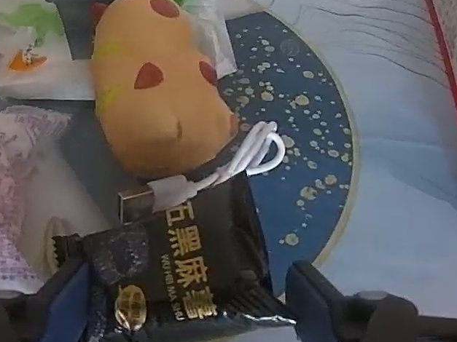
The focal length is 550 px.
### Can I get the width of the yellow plush toy? Answer in cm.
I'd say 4.6 centimeters.

### Which of the two, the yellow plush toy or the black packet at x=181, y=276, is further from the camera?
The yellow plush toy, it's more distant.

